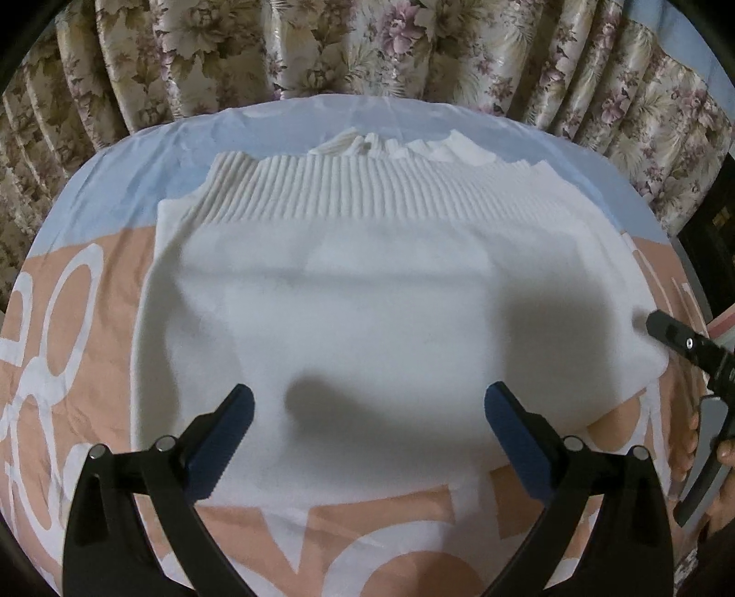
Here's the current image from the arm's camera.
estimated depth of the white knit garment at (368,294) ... 16 cm
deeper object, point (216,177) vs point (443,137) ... point (443,137)
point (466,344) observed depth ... 15 cm
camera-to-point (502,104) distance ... 43 cm
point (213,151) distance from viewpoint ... 24 cm
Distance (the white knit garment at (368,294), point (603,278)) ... 20 cm
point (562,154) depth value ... 30 cm
